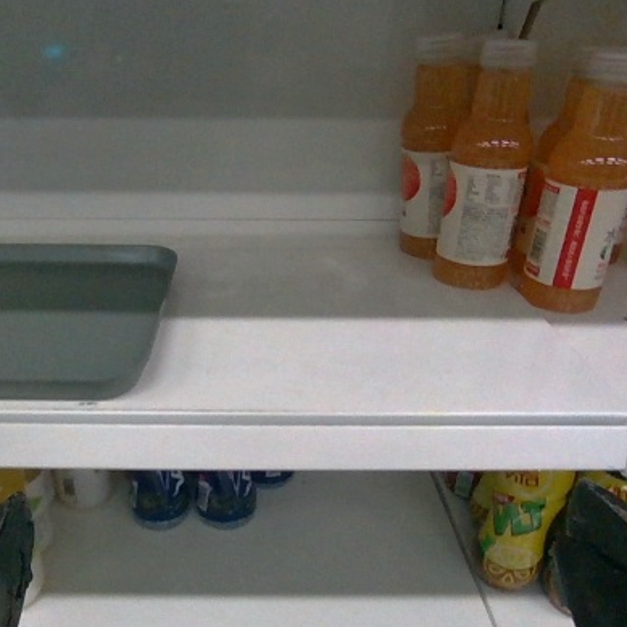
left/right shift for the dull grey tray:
Left: 12.2 centimeters
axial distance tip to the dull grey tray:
33.3 centimeters
